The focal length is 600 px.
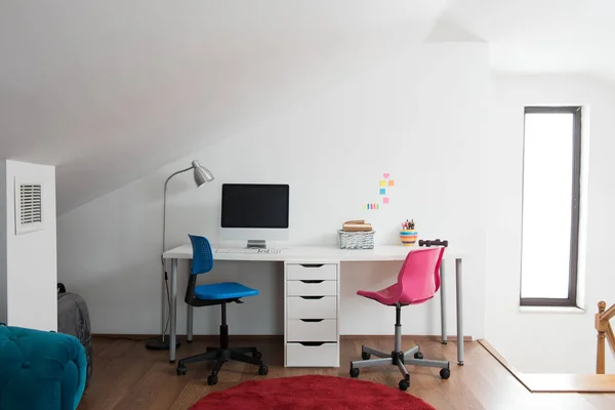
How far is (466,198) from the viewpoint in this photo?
15.0 ft

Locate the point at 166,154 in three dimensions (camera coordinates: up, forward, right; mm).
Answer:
(349, 4160, -969)

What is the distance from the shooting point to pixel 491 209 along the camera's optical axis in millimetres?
5012

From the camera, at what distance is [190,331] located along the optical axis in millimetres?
4465

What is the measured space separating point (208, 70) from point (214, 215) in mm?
1981

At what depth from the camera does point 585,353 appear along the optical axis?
16.8ft

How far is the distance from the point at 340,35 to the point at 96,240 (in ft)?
8.11

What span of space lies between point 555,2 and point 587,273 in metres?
2.49

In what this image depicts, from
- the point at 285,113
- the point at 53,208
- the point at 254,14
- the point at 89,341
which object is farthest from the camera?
the point at 285,113

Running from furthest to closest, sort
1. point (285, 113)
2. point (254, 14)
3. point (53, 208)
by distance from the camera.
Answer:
point (285, 113)
point (53, 208)
point (254, 14)

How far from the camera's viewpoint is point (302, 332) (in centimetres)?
388

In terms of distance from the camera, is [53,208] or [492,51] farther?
[492,51]

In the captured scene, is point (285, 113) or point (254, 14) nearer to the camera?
point (254, 14)

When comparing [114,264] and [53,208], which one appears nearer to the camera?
[53,208]

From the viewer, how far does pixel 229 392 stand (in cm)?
339

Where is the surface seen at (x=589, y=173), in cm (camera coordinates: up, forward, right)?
(26, 504, 235)

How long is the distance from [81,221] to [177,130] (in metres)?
1.43

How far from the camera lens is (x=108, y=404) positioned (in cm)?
324

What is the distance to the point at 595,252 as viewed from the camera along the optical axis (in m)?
5.06

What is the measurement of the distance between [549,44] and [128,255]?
345cm

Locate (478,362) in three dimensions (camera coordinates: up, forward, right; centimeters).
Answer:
(-106, 407, 115)

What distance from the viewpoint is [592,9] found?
12.1ft

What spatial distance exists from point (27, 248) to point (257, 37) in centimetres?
137
